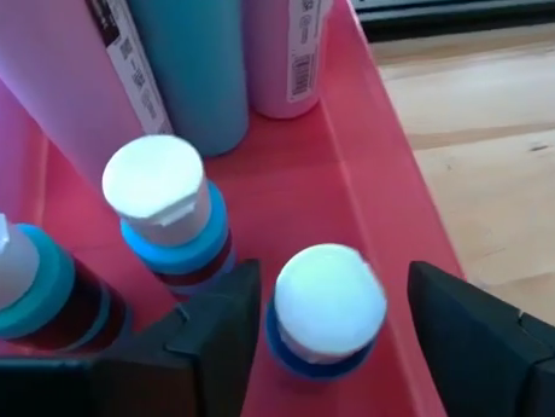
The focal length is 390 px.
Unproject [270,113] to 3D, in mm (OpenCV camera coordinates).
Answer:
(-4, -57, 234)

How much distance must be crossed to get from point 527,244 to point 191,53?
0.639 ft

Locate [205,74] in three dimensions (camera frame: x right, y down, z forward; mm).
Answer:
(-31, -59, 173)

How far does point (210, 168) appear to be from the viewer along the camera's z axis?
22.3 cm

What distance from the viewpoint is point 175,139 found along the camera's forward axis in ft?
0.356

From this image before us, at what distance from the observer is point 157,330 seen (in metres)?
0.067

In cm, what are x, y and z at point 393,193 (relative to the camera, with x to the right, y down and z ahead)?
(5.2, -0.6, 17.1)

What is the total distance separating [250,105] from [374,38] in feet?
0.353

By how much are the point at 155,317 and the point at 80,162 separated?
7.7 centimetres

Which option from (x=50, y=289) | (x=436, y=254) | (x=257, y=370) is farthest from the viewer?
(x=257, y=370)

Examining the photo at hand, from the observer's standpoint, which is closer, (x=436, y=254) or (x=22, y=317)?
(x=22, y=317)

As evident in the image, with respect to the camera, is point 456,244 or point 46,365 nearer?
point 46,365

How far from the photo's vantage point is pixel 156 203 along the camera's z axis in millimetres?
100

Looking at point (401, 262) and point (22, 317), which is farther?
point (401, 262)

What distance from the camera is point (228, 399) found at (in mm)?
76

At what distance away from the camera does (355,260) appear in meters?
0.099

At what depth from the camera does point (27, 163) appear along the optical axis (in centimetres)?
21.6

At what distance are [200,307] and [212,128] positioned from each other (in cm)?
14.4

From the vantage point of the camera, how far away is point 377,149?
0.590 ft

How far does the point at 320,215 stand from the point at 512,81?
6.79 inches

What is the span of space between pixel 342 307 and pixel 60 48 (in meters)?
0.110

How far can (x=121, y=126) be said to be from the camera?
0.154 meters

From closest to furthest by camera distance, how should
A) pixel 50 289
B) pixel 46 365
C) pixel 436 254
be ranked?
pixel 46 365 < pixel 50 289 < pixel 436 254
